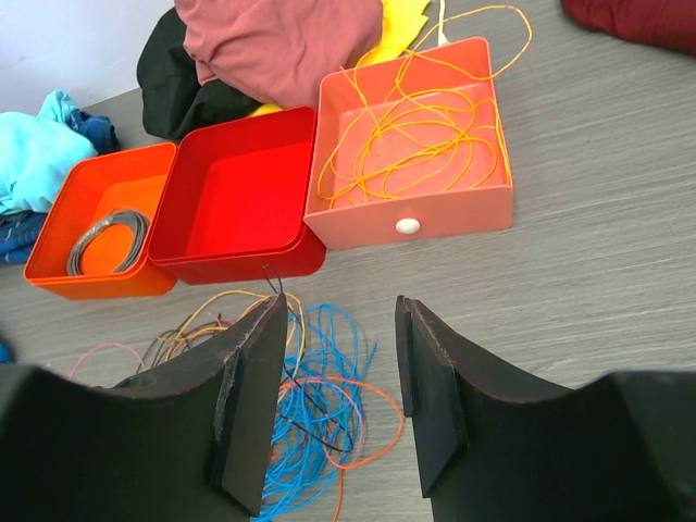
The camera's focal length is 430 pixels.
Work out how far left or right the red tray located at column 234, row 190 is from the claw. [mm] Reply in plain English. Relative to the jaws, the side-to-side position of the red tray located at column 234, row 190 is 142 mm left.
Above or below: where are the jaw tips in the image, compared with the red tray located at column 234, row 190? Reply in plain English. The jaw tips appear below the red tray located at column 234, row 190 in the image.
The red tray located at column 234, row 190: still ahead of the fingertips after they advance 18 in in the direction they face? no
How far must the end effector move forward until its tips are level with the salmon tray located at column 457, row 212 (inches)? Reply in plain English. The approach depth from the fingertips to the salmon tray located at column 457, row 212 is about 7.5 in.
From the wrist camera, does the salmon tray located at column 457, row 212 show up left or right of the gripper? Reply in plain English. To bring the tool in line with the salmon tray located at column 457, row 212, nudge it right.
